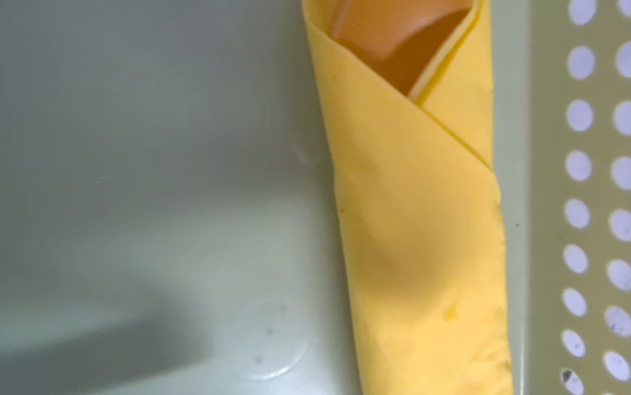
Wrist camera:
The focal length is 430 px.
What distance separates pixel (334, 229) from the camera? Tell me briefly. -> The z-distance from the camera to pixel (334, 229) is 11.9 cm.
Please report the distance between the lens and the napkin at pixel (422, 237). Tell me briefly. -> From the lens, the napkin at pixel (422, 237) is about 10.1 cm away.
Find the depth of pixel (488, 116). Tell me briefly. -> Pixel (488, 116) lies at roughly 10.7 cm from the camera.
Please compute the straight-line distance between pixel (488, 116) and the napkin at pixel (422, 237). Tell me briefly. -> Measured in 3D, the distance from pixel (488, 116) to the napkin at pixel (422, 237) is 3.6 cm.
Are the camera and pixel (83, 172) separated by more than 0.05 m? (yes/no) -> yes
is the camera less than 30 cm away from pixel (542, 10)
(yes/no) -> yes
